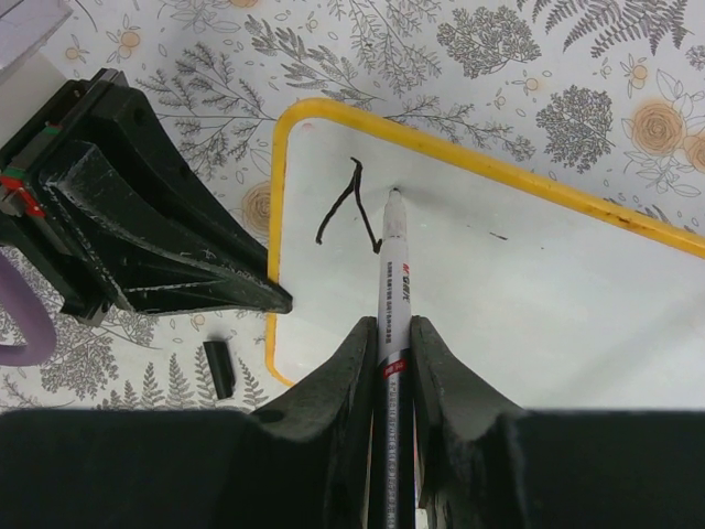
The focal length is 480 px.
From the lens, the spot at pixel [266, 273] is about 25.0 cm away.
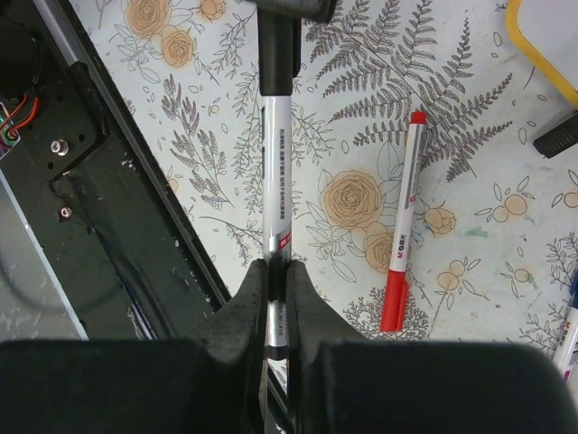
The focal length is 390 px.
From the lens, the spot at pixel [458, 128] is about 24.4 cm away.
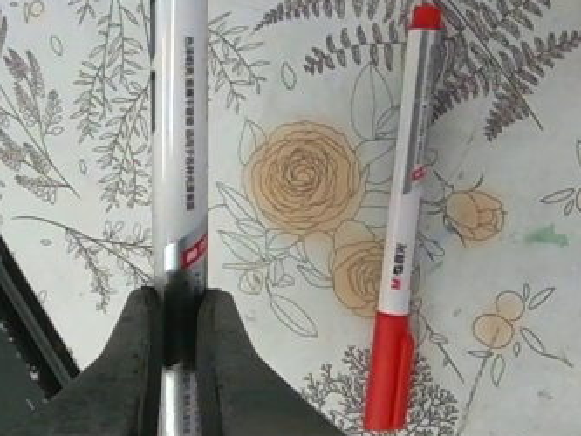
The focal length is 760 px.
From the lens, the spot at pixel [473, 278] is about 26.0 cm away.
